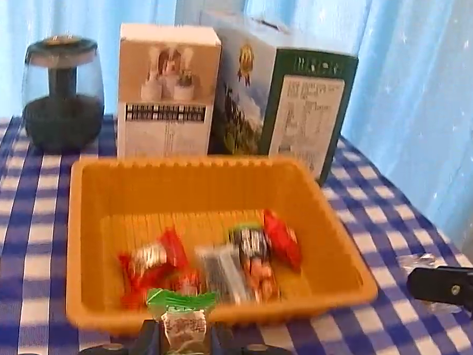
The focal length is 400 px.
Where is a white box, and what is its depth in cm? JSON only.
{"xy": [166, 66], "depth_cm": 48.8}
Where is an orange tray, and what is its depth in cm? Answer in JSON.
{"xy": [122, 205], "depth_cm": 45.4}
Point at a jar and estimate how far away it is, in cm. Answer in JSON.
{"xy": [63, 85], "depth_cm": 52.7}
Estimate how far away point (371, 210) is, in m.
0.536
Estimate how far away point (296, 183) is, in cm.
46.1
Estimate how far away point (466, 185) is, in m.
0.912
